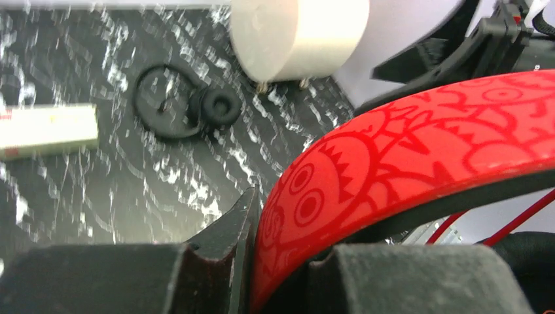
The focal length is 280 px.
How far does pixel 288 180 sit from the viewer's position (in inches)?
3.27

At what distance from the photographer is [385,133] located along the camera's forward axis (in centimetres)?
6.6

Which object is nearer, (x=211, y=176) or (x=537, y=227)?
(x=211, y=176)

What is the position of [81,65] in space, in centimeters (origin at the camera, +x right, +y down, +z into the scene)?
(-32.7, -16.1, 47.9)

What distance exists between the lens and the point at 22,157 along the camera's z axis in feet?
1.24

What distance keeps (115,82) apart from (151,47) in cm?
11.8

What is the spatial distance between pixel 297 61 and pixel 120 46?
1.106 feet

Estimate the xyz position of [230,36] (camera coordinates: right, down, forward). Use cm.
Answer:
(-10.1, -29.6, 68.0)

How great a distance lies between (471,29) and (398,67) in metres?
0.07

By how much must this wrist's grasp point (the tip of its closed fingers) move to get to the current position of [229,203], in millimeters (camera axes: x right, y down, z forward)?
(-71, 57, 334)

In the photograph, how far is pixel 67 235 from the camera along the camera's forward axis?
36.3cm

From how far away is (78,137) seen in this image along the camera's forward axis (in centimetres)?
39.3

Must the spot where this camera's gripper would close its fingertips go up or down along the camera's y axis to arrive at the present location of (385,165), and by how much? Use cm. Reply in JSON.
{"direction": "up", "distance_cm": 1.6}

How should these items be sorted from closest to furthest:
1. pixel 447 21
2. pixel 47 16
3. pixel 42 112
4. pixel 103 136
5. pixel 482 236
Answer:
pixel 447 21, pixel 42 112, pixel 103 136, pixel 47 16, pixel 482 236

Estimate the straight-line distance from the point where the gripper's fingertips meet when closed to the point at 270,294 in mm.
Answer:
81

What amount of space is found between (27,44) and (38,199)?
0.891ft

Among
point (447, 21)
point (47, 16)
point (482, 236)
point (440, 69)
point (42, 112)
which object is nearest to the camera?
point (440, 69)

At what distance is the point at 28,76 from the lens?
43.1 centimetres

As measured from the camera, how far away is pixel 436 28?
0.27m

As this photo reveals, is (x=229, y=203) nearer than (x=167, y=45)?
Yes

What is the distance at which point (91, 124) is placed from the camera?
1.335 ft

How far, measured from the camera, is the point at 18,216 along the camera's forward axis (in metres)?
0.35

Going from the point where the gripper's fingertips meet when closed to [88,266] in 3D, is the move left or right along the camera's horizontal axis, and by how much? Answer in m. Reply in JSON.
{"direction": "left", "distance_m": 0.019}

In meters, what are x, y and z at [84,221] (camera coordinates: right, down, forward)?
(-0.254, 0.083, 0.378)

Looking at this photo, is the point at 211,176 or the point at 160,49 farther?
the point at 160,49

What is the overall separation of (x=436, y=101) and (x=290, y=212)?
0.144 feet

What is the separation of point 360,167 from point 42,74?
0.56 m
